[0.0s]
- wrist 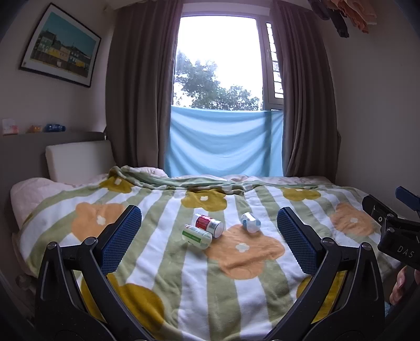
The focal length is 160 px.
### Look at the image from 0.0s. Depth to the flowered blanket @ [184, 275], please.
338mm.

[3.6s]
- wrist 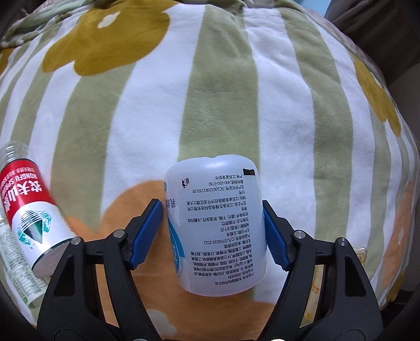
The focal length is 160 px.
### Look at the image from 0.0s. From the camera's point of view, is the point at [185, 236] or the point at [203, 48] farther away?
The point at [203, 48].

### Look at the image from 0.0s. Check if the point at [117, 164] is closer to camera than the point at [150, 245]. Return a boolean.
False

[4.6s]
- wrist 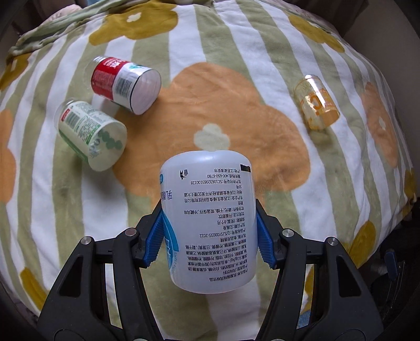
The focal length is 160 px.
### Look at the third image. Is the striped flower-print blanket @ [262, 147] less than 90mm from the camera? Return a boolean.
False

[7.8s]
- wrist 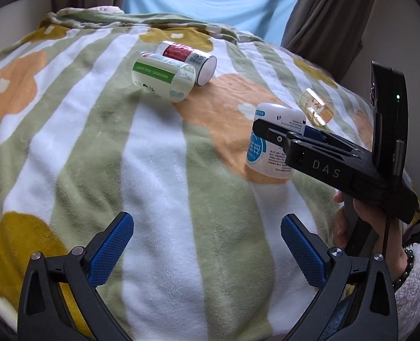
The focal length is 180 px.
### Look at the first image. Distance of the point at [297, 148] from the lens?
1223mm.

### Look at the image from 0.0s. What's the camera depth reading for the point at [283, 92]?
1227mm.

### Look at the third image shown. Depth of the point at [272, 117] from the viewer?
219mm.

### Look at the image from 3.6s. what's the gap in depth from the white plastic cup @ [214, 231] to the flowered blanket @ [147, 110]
55mm.

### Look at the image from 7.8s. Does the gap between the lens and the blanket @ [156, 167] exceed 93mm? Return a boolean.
True

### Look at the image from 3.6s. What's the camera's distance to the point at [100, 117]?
120mm.

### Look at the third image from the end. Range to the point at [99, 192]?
109mm.

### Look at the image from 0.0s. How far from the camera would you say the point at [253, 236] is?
534mm.

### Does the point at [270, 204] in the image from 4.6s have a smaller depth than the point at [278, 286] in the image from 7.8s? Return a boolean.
False

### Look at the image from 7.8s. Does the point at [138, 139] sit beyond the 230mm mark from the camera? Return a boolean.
False

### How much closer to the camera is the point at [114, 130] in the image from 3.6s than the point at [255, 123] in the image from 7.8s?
45mm.

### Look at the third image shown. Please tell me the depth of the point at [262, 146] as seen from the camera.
204mm.

